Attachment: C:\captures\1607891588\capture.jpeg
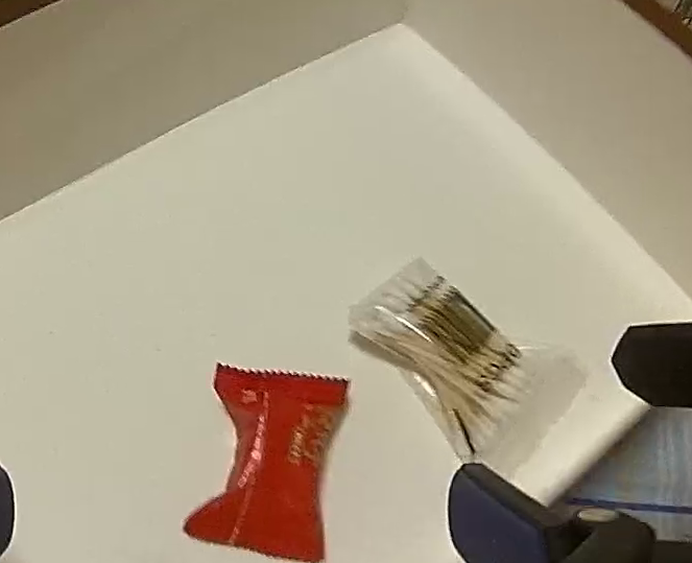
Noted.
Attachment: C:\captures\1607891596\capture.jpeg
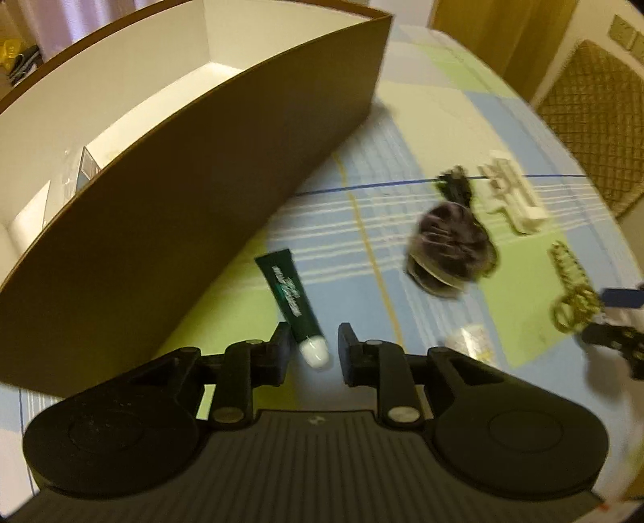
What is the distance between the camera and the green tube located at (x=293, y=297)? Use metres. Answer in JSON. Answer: {"value_m": 0.182}
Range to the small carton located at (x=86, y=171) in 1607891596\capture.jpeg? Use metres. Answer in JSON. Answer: {"value_m": 0.170}
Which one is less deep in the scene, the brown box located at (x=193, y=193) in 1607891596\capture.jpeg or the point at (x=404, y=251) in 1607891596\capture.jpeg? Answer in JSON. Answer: {"value": "brown box located at (x=193, y=193) in 1607891596\\capture.jpeg"}
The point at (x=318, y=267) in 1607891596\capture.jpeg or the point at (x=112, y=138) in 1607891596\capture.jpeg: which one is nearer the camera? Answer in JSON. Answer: {"value": "point at (x=318, y=267) in 1607891596\\capture.jpeg"}
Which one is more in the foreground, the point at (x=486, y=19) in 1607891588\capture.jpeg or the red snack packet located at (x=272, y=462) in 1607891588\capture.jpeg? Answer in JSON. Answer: {"value": "red snack packet located at (x=272, y=462) in 1607891588\\capture.jpeg"}
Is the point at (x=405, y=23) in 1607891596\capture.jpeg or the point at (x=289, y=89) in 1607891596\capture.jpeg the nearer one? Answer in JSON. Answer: {"value": "point at (x=289, y=89) in 1607891596\\capture.jpeg"}
